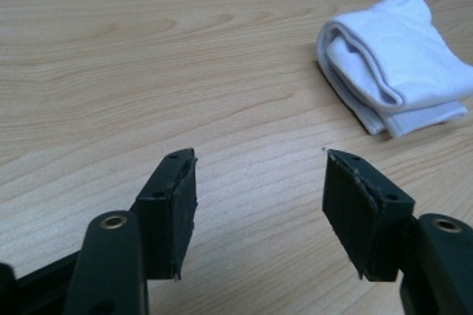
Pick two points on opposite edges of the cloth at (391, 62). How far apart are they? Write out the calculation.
True span ~ 9.3 cm
Opposite edges: (353, 12), (438, 122)
Apparent span = sqrt((438 - 353)**2 + (122 - 12)**2) = 139 px
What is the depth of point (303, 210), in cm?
14.4
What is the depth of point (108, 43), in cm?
18.8
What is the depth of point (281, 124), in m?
0.176
